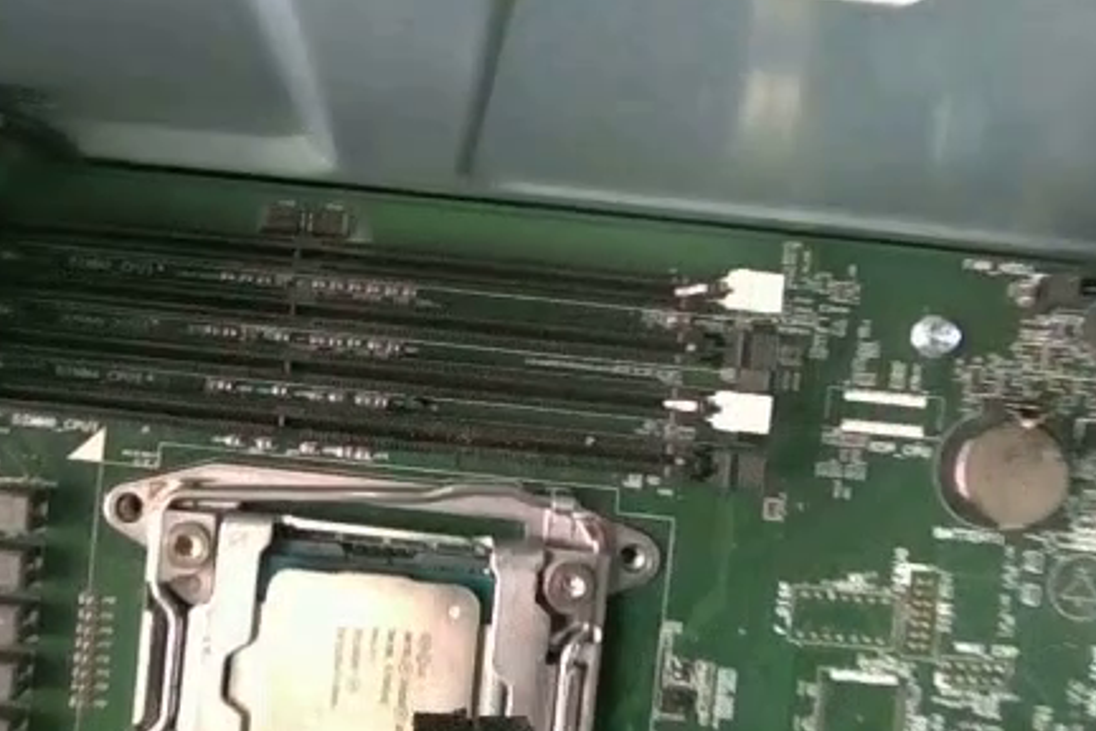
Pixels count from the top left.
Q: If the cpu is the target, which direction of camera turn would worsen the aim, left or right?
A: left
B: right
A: B
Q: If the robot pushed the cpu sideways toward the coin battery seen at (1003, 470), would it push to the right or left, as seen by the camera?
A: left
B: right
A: B
